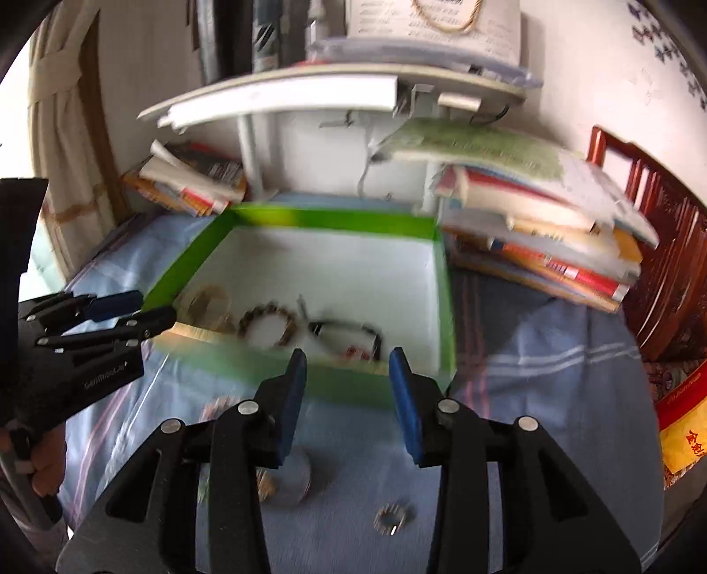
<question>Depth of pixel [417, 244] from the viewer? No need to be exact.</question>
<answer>0.33 m</answer>
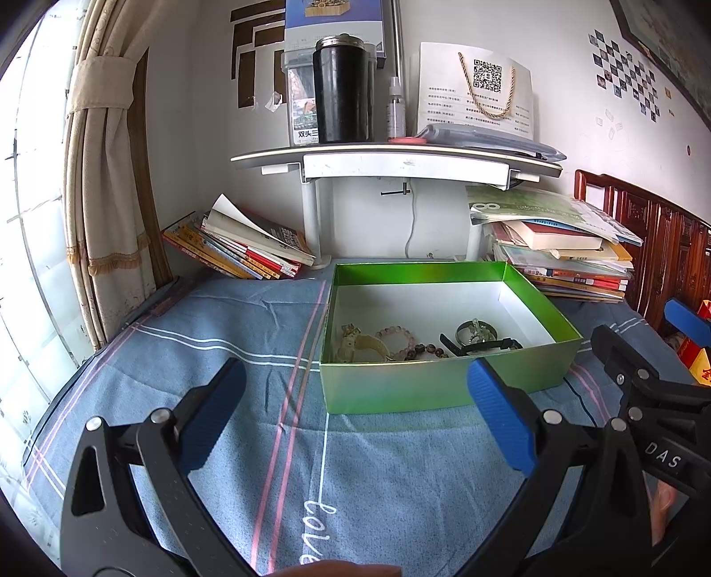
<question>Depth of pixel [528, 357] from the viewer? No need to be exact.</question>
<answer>0.21 m</answer>
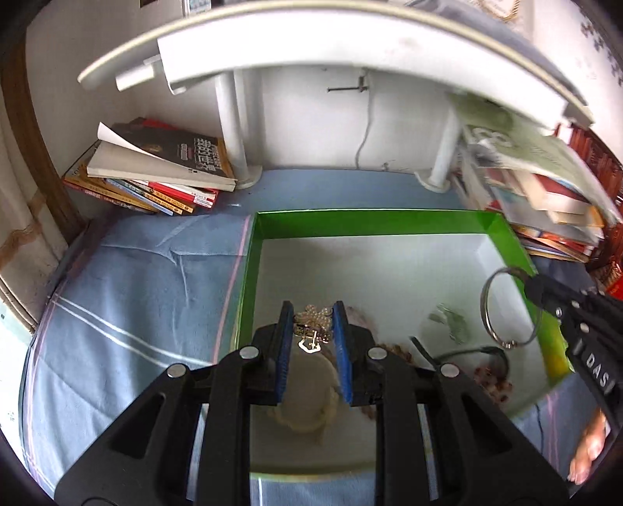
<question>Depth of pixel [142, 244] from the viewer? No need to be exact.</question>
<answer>0.28 m</answer>
